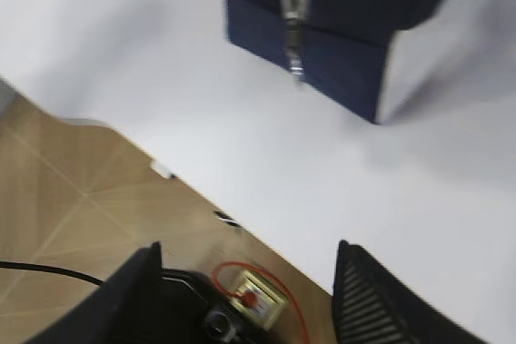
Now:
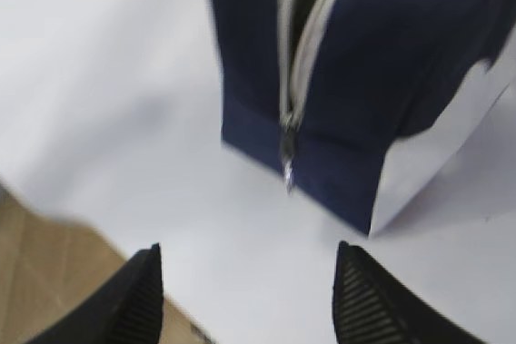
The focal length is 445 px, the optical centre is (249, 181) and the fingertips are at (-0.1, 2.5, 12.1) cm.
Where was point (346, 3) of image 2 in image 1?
out of view
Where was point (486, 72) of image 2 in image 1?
out of view
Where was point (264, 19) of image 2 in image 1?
out of view
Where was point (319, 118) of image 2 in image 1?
[325, 13]
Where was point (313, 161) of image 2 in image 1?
[321, 54]
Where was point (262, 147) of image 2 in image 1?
[267, 42]
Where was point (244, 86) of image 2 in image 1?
out of view
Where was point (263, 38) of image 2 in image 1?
out of view
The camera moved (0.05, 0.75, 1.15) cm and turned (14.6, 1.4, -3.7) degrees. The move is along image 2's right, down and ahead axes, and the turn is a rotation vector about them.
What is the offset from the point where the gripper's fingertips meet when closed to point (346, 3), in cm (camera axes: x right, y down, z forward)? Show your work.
Match in image 1: out of view, so can't triangulate
Estimated depth ≈ 18.4 cm
Right of the camera = (x - centre x) · depth / focal length = (346 - 249) · 18.4 / 445 = 4.0 cm
Down from the camera = (y - centre y) · depth / focal length = (3 - 181) · 18.4 / 445 = -7.4 cm
From the fingertips = (right, down, depth) - fingertips = (4.0, -7.4, 18.4) - (-0.1, 2.5, 12.1) = (4.1, -9.9, 6.3) cm
If I closed now, would that point be between the fingertips? no
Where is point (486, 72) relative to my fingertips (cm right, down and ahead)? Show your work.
Match in image 1: out of view, so can't triangulate
Estimated depth ≈ 24.8 cm
Right of the camera ≈ 13.0 cm
Down from the camera ≈ -6.0 cm
From the fingertips = (right, down, depth) - fingertips = (13.0, -6.0, 24.8) - (-0.1, 2.5, 12.1) = (13.1, -8.5, 12.7) cm
If I closed now, would that point be between the fingertips? no
